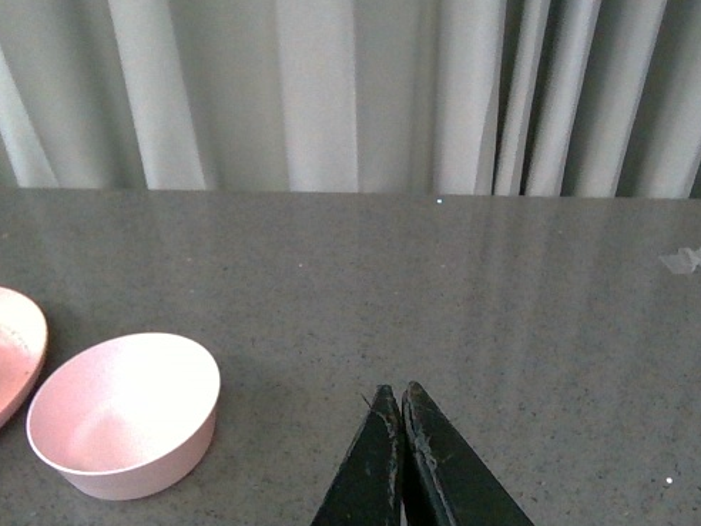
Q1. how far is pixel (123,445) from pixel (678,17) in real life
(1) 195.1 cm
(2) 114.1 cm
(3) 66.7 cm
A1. (3)

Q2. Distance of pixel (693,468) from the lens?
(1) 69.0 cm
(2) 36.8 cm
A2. (2)

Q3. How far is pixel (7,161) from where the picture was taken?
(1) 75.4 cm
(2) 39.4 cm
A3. (1)

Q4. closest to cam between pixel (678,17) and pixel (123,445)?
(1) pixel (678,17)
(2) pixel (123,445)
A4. (2)

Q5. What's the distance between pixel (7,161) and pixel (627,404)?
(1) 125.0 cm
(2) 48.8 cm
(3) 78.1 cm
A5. (3)

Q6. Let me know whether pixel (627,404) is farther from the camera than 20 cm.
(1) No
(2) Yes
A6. (2)

